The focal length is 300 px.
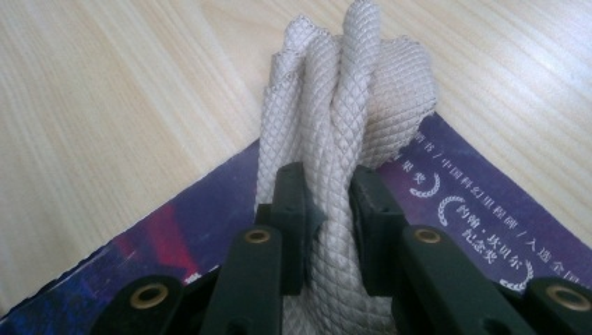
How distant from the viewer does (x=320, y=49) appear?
9.4 cm

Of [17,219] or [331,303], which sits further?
[17,219]

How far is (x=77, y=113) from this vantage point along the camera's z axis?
13.8 cm

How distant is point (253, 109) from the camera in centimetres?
14.1

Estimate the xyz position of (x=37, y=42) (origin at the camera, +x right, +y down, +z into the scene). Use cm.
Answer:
(-13.1, -6.4, 15.3)

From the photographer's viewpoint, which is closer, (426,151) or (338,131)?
(338,131)

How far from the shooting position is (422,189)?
118 millimetres

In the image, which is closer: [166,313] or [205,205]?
[166,313]

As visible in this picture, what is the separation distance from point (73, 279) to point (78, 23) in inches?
5.26

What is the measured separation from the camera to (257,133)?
0.136m

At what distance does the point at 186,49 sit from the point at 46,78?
67mm

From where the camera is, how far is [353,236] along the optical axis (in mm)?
79

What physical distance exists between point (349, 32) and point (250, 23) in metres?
0.086

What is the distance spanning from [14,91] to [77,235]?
3.22 inches

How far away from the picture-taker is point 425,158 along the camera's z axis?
123mm

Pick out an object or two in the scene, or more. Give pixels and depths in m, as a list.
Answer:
- bunched cloth [341, 126]: 0.085 m

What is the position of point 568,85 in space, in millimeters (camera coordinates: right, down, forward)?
(137, -41, 151)

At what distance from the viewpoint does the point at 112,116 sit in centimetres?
13.8
